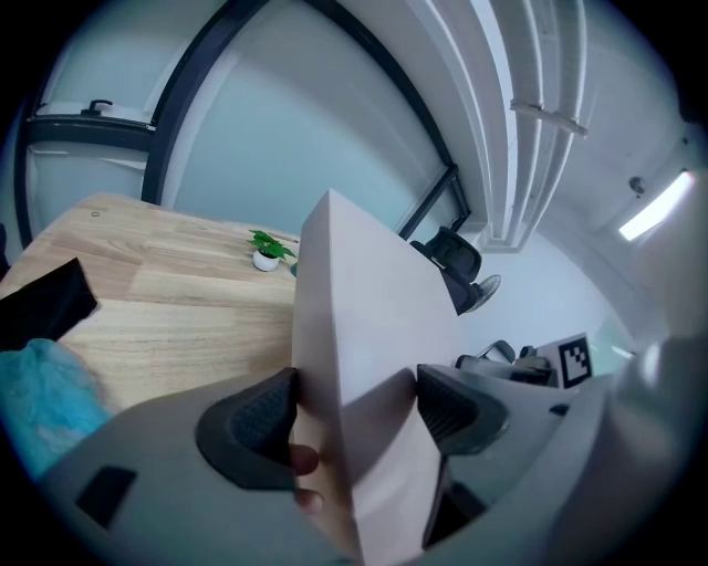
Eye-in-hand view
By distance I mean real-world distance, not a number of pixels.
**Find the distance between the spot at pixel 237,332 and the spot at pixel 392,376.**
I'd say 0.253 m.

**What's the depth to the spot at pixel 352,358?**
0.075 m, roughly.

**Depth estimate for the spot at pixel 264,312, please.**
Depth: 0.290 m.

**The spot at pixel 445,253 is how far from the camera?**
Roughly 0.782 m.

**Which is at a greater distance from the camera, the spot at pixel 392,376 or the spot at pixel 237,332?**
It's the spot at pixel 237,332.

**How far is it from the spot at pixel 445,253 over to the spot at pixel 428,135?**
Straight line: 0.935 m.

**I want the one farther from the camera, the spot at pixel 440,416 or the spot at pixel 428,135.**
I think the spot at pixel 428,135.

**From the spot at pixel 352,358, how far is the spot at pixel 264,312?**
Close to 0.275 m.

